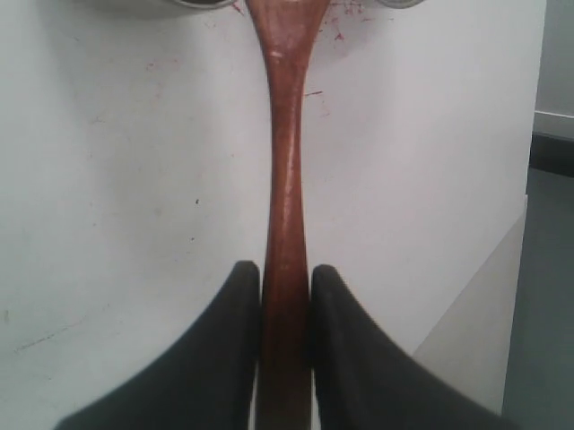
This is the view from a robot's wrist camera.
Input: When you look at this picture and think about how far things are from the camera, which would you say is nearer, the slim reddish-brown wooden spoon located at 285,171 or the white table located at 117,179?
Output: The slim reddish-brown wooden spoon is closest.
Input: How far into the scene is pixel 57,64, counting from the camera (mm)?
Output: Somewhere near 203 mm.
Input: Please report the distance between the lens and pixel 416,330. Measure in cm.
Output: It's about 55.5 cm away.
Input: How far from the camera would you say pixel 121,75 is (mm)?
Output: It's 224 mm away.
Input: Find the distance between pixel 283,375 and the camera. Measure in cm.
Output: Approximately 10.3 cm.
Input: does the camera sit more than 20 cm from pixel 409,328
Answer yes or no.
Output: Yes.
